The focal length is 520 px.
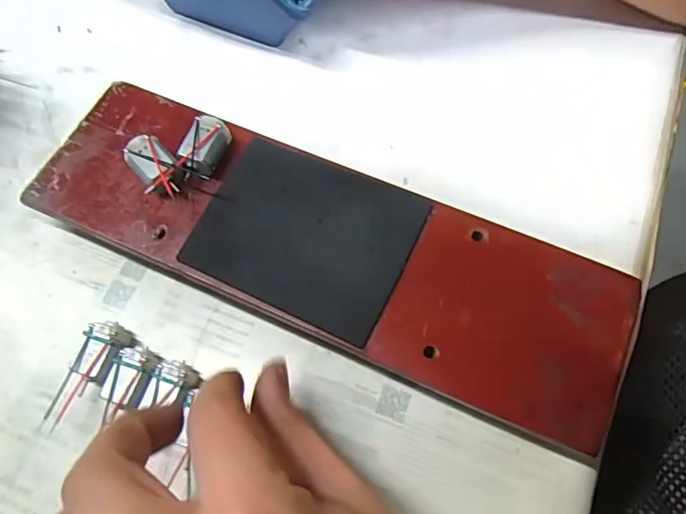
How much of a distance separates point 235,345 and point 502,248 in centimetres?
13.7

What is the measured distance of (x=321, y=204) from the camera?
25.4 cm

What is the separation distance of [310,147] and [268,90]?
4.6cm

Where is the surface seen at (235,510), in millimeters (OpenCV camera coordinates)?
(-28, 66, 136)

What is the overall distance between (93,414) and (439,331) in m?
0.168

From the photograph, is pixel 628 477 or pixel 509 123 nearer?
pixel 628 477

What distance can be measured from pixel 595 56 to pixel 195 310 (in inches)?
11.13

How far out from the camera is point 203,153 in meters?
0.255

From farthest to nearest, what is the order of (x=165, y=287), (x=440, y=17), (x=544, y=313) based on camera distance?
1. (x=440, y=17)
2. (x=165, y=287)
3. (x=544, y=313)

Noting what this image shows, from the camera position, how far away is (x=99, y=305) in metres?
0.268

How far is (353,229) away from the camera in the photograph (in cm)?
24.8

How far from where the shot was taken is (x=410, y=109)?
348 millimetres

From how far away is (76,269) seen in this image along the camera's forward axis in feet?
0.907

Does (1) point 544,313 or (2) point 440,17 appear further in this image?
(2) point 440,17

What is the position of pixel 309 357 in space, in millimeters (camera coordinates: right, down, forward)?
(-16, 49, 253)

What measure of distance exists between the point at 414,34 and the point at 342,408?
0.232 metres

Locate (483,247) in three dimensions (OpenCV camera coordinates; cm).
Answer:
(6.5, -0.4, 24.4)

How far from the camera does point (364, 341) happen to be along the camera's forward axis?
229 millimetres

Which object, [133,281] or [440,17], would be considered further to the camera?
[440,17]

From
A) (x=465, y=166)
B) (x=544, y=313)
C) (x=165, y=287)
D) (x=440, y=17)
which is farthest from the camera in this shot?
(x=465, y=166)

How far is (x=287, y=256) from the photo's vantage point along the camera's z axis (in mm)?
248

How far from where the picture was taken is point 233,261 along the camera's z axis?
24.9 cm

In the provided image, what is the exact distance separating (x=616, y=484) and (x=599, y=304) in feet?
0.434
